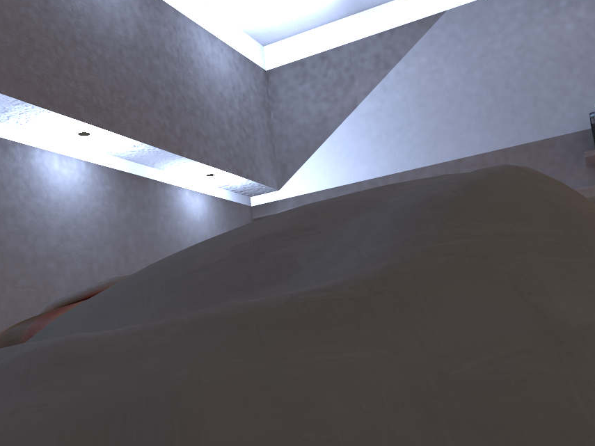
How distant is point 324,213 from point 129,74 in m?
2.65

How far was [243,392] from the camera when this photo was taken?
23cm

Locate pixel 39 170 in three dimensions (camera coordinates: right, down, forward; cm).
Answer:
(-107, -22, 256)

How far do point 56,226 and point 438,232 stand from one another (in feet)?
8.26

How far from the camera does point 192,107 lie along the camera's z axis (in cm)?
328

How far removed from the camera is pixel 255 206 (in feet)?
13.4

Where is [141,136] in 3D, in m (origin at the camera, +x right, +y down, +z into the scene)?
(-0.72, -0.40, 2.85)

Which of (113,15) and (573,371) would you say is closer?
(573,371)

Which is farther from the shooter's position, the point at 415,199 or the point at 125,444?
the point at 415,199

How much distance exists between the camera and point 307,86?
4024 millimetres

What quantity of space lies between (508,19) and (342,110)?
1.08 m

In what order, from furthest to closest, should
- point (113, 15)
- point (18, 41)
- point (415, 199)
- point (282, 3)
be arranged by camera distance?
point (282, 3) > point (113, 15) > point (18, 41) > point (415, 199)

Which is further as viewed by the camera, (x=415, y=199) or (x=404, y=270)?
(x=415, y=199)

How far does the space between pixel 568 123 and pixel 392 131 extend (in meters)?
0.97

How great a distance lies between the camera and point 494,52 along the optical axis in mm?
3501

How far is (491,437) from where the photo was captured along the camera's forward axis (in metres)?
0.22

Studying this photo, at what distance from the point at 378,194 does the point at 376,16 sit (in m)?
3.68

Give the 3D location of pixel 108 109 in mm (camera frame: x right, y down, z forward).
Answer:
(-819, -490, 2681)

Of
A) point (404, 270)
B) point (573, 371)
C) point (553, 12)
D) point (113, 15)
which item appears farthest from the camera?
point (553, 12)

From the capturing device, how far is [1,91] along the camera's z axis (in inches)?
86.3

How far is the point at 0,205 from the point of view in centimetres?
236

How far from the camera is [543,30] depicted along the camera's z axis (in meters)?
3.39

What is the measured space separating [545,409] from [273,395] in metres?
0.10
